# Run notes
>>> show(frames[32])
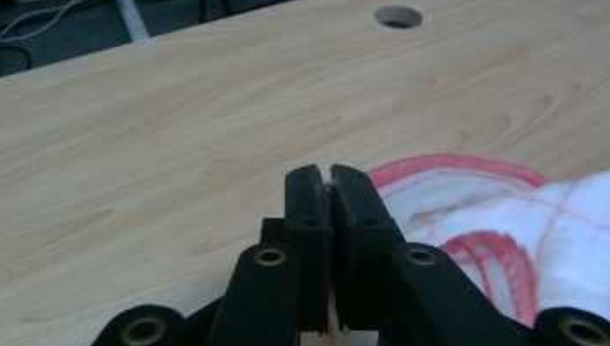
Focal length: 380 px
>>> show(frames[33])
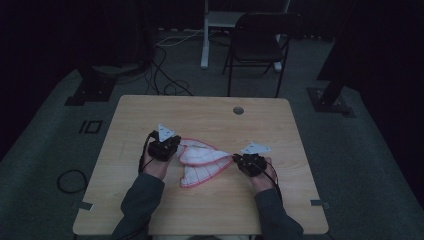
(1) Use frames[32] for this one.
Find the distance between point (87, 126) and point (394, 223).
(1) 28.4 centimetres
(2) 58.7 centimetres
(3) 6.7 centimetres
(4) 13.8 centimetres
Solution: 1
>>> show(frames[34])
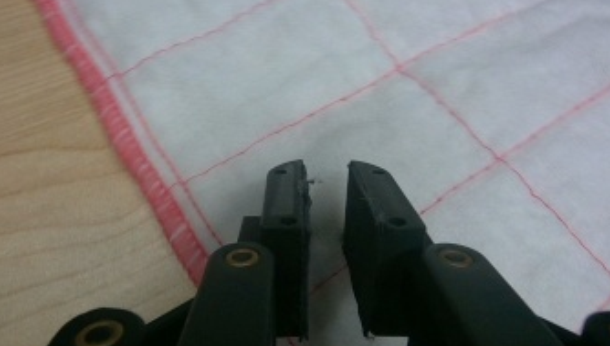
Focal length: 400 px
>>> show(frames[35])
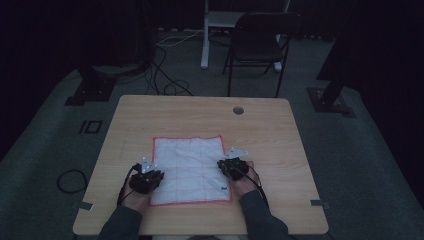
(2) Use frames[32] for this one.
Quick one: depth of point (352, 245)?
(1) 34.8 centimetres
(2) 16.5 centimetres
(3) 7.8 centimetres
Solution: 3
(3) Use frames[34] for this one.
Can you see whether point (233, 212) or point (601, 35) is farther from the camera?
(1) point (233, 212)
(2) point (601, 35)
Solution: 2
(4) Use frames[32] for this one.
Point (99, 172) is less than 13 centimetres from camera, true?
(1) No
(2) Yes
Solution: 1
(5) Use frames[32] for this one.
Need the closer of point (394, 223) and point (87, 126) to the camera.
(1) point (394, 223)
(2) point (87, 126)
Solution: 1
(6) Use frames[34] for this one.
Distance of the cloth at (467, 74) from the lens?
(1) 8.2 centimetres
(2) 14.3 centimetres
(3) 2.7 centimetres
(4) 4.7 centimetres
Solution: 2
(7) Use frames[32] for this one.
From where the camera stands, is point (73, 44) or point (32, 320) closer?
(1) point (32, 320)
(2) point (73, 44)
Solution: 1
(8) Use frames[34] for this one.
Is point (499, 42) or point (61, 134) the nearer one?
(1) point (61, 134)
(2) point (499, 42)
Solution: 1
